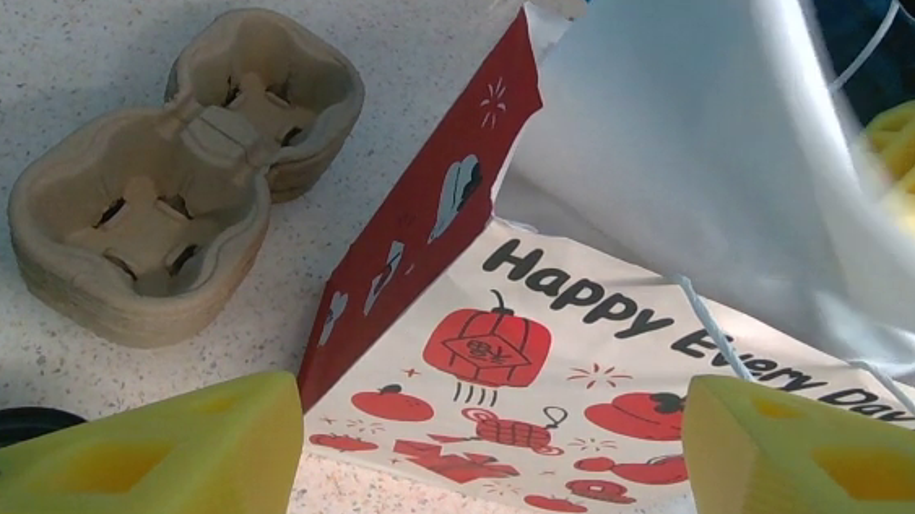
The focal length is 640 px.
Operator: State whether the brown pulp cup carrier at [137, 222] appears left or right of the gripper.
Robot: Left.
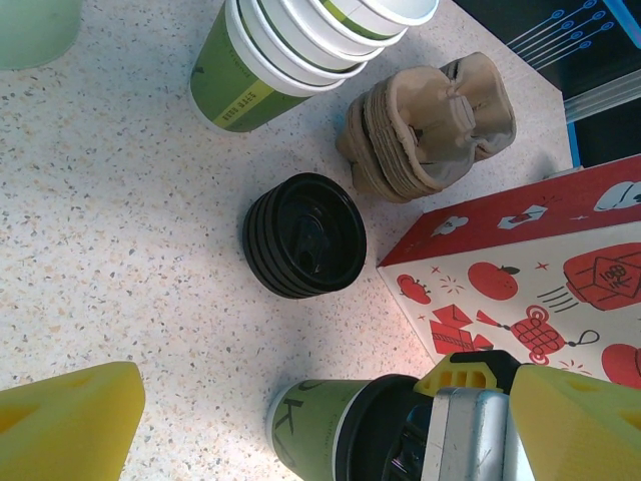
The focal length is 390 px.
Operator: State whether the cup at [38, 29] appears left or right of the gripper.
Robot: Left.
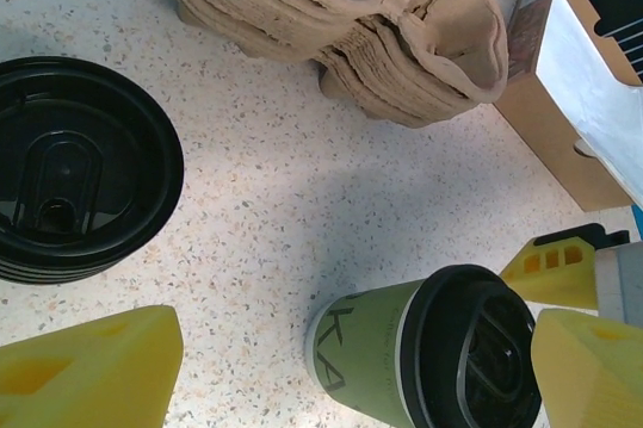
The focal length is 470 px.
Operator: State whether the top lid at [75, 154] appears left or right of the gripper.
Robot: Left.
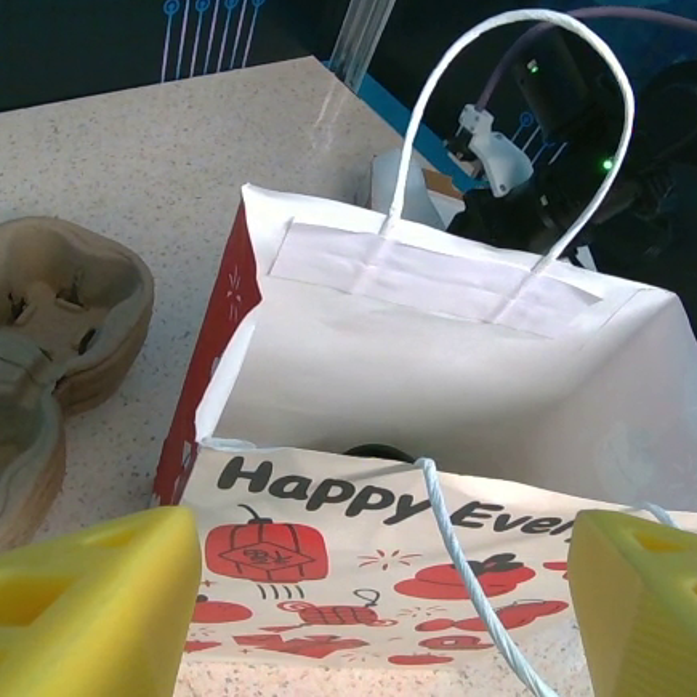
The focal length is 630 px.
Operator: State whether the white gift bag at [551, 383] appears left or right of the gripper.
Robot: Right.
